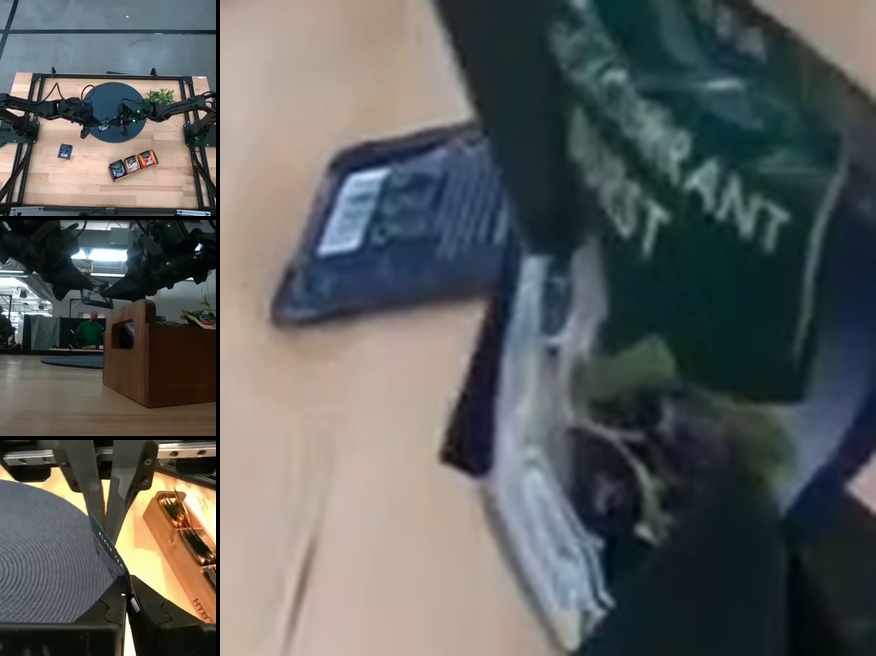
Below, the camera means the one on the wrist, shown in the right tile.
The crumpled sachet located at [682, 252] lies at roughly 110 millimetres from the camera.
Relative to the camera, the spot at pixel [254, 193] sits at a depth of 428 millimetres.
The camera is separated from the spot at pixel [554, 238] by 122 millimetres.
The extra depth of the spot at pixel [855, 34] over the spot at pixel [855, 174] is 265 millimetres.
